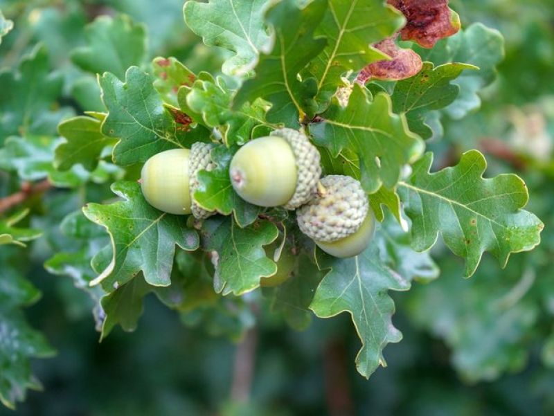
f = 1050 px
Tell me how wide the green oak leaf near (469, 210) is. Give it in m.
0.025 m
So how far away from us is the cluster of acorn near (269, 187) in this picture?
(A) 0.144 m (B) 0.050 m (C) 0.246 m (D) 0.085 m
C
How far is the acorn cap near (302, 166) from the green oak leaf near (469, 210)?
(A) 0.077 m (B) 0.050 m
B
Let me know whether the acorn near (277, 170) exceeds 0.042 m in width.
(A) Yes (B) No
B
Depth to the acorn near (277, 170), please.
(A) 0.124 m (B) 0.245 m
B
